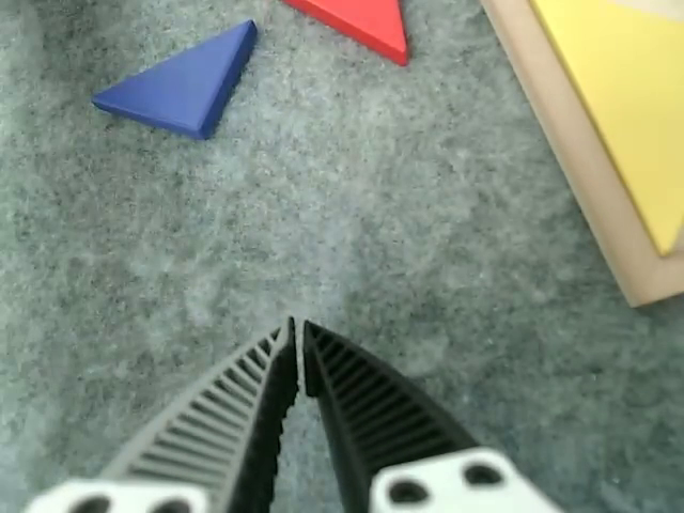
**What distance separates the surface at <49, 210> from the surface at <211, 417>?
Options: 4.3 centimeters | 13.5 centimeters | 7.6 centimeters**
13.5 centimeters

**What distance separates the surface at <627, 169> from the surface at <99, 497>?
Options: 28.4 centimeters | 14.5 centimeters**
14.5 centimeters

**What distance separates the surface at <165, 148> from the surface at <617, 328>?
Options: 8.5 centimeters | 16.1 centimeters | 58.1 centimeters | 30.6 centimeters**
16.1 centimeters

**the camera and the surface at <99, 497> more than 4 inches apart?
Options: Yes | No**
No

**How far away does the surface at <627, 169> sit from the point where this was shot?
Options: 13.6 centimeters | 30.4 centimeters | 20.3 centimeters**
13.6 centimeters

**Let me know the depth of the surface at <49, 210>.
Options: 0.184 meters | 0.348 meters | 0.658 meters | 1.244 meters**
0.184 meters

